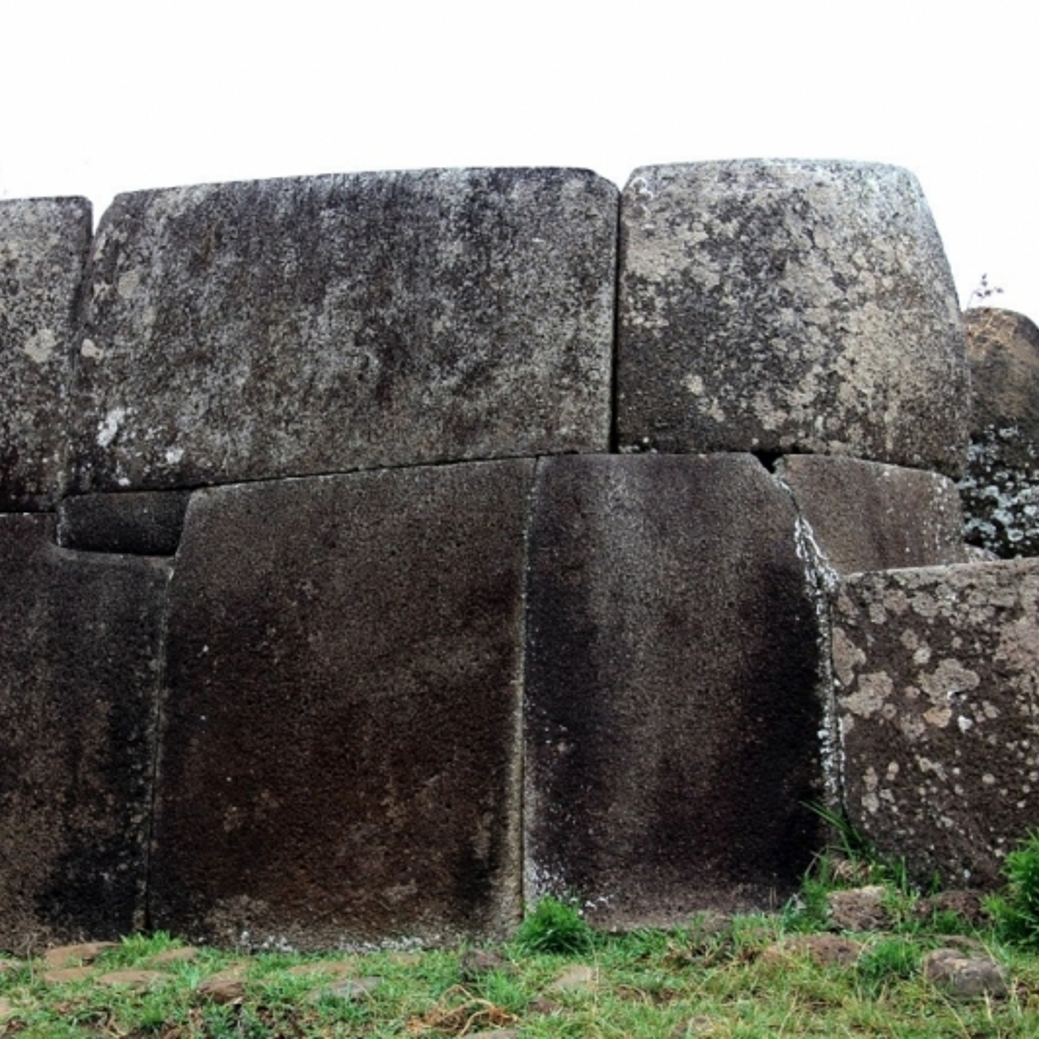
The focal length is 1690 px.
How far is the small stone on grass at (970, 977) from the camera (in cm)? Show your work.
Edges: (922, 968), (1008, 985)
Physical size ≈ 16.9 cm
Size in pixels = √((1008 − 922)² + (985 − 968)²) = 88 px
Distance = focal length × physical size / size in pixels = 1690 × 16.9 / 88 = 324.6 cm
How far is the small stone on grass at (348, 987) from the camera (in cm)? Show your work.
Edges: (309, 994), (377, 987)
Physical size ≈ 14.8 cm
Size in pixels = √((377 − 309)² + (994 − 987)²) = 68 px
Distance = focal length × physical size / size in pixels = 1690 × 14.8 / 68 = 367.8 cm
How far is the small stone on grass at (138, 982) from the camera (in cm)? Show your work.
Edges: (97, 980), (167, 980)
Physical size ≈ 16.3 cm
Size in pixels = 167 − 97 = 70 px
Distance = focal length × physical size / size in pixels = 1690 × 16.3 / 70 = 393.5 cm
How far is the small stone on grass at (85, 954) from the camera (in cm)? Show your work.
Edges: (42, 959), (117, 948)
Physical size ≈ 19.4 cm
Size in pixels = √((117 − 42)² + (959 − 948)²) = 76 px
Distance = focal length × physical size / size in pixels = 1690 × 19.4 / 76 = 431.4 cm
